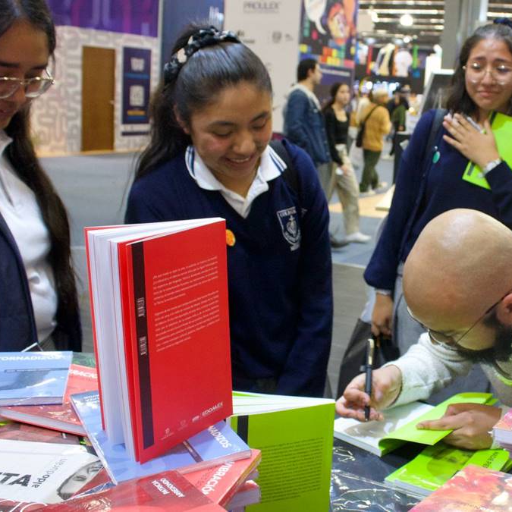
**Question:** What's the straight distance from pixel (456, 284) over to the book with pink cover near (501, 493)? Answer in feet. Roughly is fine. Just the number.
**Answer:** 1

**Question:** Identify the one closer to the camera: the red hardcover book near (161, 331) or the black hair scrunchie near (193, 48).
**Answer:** red hardcover book

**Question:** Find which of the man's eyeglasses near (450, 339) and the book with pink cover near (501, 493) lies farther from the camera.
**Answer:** man's eyeglasses

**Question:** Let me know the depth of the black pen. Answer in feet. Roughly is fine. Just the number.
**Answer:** 4

